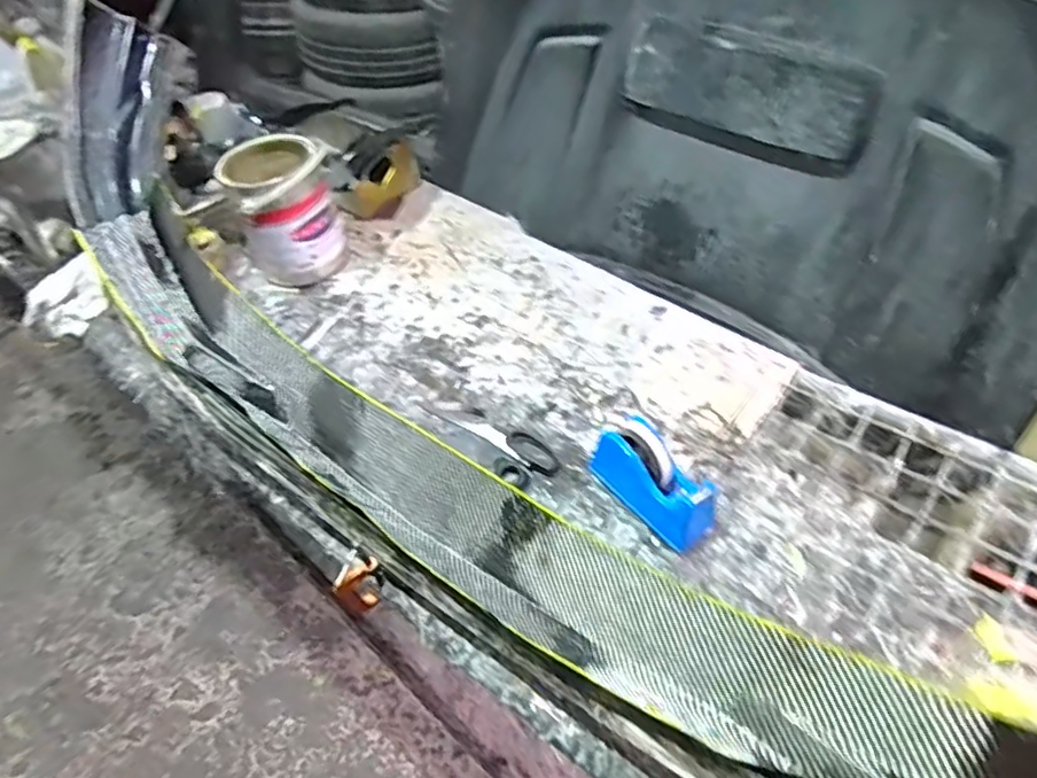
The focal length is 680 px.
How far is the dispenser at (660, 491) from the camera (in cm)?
81.9
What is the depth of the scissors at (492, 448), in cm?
95.6
